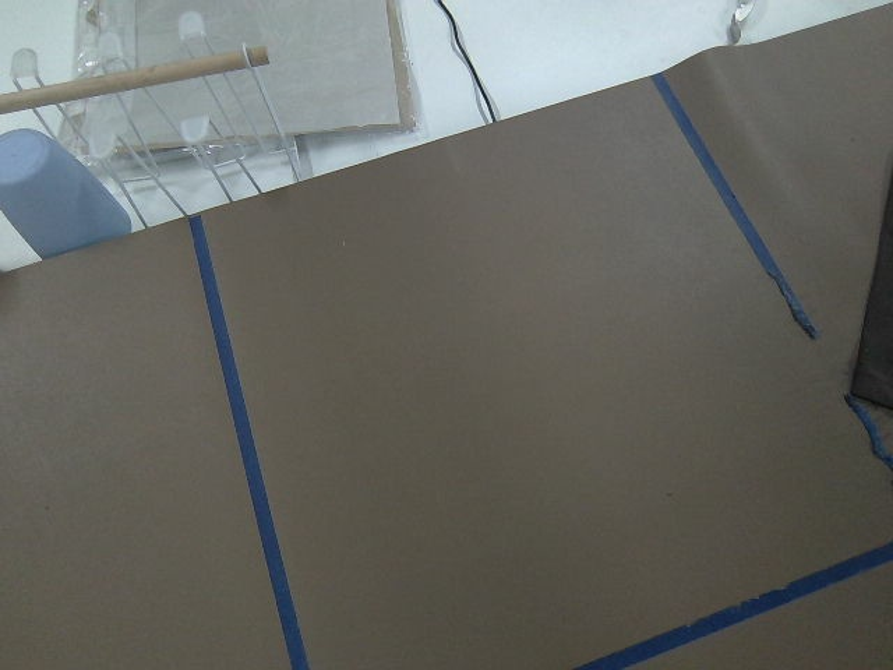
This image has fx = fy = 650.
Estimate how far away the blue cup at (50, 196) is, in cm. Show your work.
Actual size ≈ 7.2 cm
Endpoints: (15, 230), (83, 166)
Size in the image = √((83 − 15)² + (230 − 166)²) = 93 px
Depth = focal length × actual size / size in the image = 650 × 7.2 / 93 = 50.3 cm
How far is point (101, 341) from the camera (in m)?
0.479
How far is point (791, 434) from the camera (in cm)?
44.3
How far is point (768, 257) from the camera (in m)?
0.490
